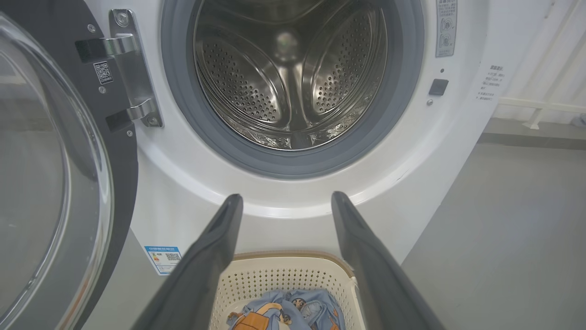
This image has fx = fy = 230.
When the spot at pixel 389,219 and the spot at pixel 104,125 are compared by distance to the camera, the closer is the spot at pixel 104,125.
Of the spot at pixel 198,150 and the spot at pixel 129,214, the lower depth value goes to the spot at pixel 129,214.
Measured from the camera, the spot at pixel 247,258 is 0.426 metres away.
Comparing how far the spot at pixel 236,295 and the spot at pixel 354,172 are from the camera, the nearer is the spot at pixel 354,172.
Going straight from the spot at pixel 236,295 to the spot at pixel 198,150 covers 0.315 metres.
